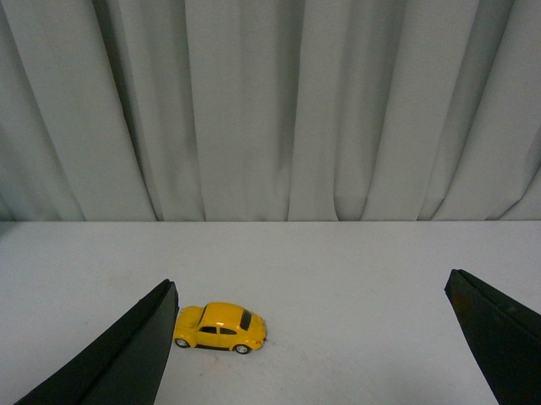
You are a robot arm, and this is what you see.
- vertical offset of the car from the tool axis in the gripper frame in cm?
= 22.3 down
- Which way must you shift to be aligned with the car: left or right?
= left
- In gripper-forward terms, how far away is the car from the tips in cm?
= 17.4
